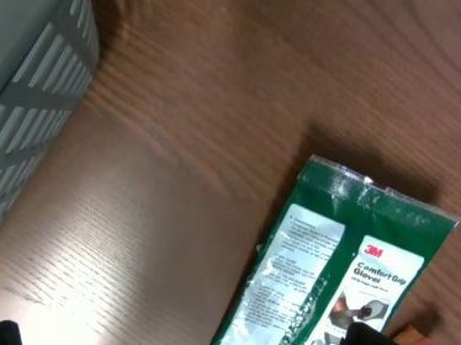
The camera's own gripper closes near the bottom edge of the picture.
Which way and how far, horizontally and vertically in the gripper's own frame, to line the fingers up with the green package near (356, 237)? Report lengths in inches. 6.0 inches to the right, 4.1 inches down
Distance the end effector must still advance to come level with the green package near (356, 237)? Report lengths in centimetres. 22.4 centimetres
